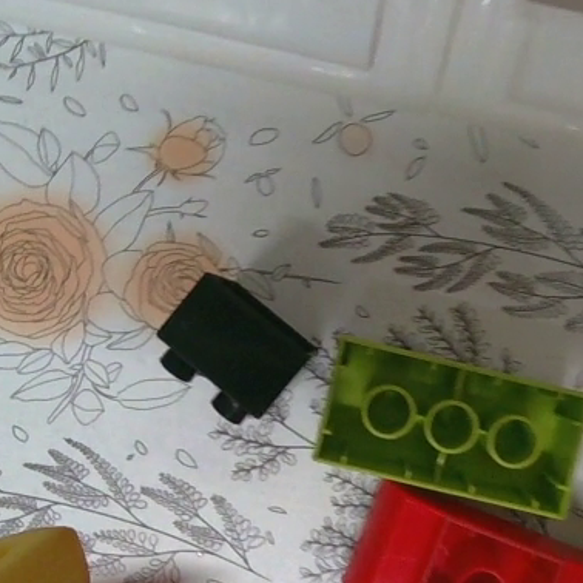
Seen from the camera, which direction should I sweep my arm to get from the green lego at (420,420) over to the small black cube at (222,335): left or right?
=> left
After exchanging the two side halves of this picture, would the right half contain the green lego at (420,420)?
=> no
